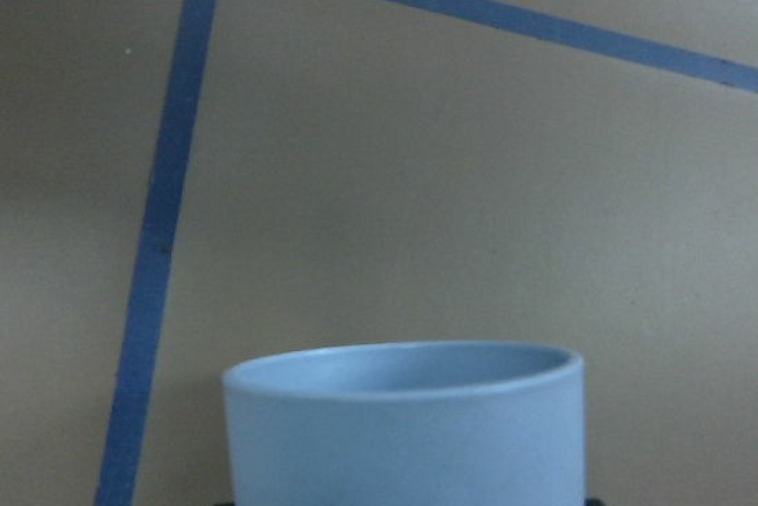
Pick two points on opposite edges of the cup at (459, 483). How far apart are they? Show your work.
True span ≈ 8.0 cm
Endpoints: (232, 483), (584, 483)
Span in the image = 584 - 232 = 352 px
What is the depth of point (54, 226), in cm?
17.9
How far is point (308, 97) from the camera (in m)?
0.195
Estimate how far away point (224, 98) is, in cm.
19.1
